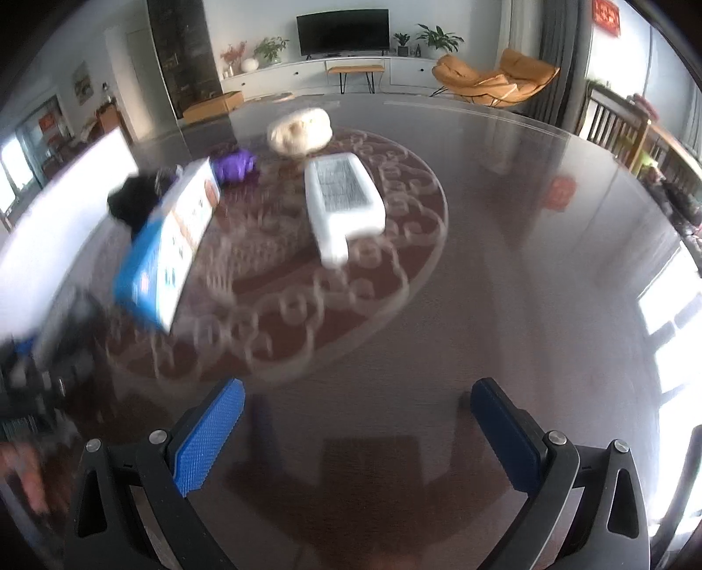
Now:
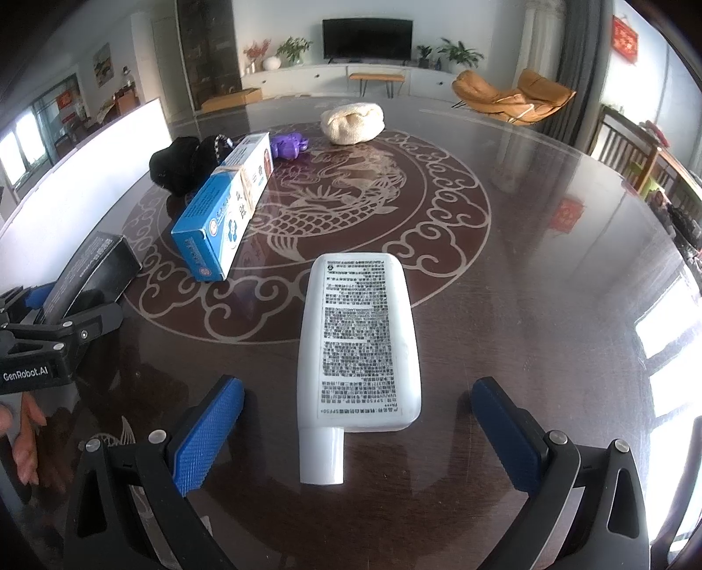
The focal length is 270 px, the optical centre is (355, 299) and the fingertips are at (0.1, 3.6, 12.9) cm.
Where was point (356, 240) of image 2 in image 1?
[287, 271]
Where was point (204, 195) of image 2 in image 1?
[138, 248]
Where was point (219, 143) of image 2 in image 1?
[160, 180]
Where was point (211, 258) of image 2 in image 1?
[146, 312]
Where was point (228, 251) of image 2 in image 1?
[168, 298]
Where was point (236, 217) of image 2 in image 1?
[173, 262]
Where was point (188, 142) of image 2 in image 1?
[136, 181]
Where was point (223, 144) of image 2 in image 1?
[165, 181]
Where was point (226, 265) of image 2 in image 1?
[168, 313]
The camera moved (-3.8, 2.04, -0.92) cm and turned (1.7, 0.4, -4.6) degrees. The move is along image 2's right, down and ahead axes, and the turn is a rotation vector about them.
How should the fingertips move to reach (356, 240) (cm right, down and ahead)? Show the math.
Same point in image 1: (287, 271)
Lens distortion: small
With the camera's turn undone = (287, 271) rotated by (-1.7, -0.4, 4.6) degrees = (287, 274)
Parallax in x = 287 - 356 = -69 px
Pixels from centre = 287 - 355 = -68 px
Depth = (focal length * move right - pixels from centre * move ahead) / parallax = (270 * (-3.8) - (-68) * (-0.92)) / (-69) = (-1026 - 62.56) / (-69) = -1088.56 / (-69) = 15.8 cm
Right of the camera = (x - centre x) * depth / focal length = (356 - 355) * 15.8 / 270 = 0.1 cm
Down from the camera = (y - centre y) * depth / focal length = (240 - 299) * 15.8 / 270 = -3.5 cm
From the fingertips = (right, down, depth) - fingertips = (0.1, -3.5, 15.8) - (0.1, 3.6, 12.9) = (0.0, -7.1, 2.9) cm
If I closed now, would that point be between the fingertips? no
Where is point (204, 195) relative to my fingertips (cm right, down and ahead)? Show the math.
Same point in image 1: (138, 248)
Lens distortion: too large to triangulate
Depth ≈ 12.6 cm
Right of the camera ≈ -8.5 cm
Down from the camera ≈ -5.8 cm
From the fingertips = (right, down, depth) - fingertips = (-8.5, -5.8, 12.6) - (0.1, 3.6, 12.9) = (-8.6, -9.4, -0.3) cm
If I closed now, would that point be between the fingertips? no
